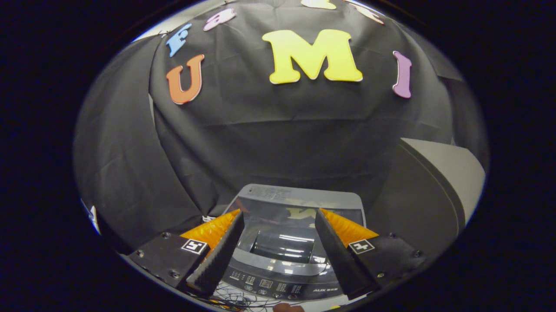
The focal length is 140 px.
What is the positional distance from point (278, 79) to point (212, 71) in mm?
339

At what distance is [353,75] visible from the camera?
1.274ft

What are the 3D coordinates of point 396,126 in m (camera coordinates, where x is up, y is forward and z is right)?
(0.166, 0.453, 0.516)

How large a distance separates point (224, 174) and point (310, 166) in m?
0.504

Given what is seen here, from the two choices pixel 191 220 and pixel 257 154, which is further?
pixel 191 220

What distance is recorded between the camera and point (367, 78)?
0.379 meters

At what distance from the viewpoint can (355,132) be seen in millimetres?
520

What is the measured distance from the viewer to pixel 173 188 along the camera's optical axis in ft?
2.473

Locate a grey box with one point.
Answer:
(434, 190)

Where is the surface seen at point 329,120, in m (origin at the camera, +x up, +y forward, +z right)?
(0.173, 0.518, 0.191)

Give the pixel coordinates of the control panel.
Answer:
(269,284)

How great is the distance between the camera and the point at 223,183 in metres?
0.837

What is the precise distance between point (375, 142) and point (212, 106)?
2.579 feet

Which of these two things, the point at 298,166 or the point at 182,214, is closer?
the point at 298,166

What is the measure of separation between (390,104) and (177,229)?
5.567ft

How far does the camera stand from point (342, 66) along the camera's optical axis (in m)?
0.378

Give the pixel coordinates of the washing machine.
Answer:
(286,242)

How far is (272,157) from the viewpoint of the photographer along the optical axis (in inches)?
26.10

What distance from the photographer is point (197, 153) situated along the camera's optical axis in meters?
0.736

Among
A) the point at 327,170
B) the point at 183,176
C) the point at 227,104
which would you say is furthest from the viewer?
the point at 183,176
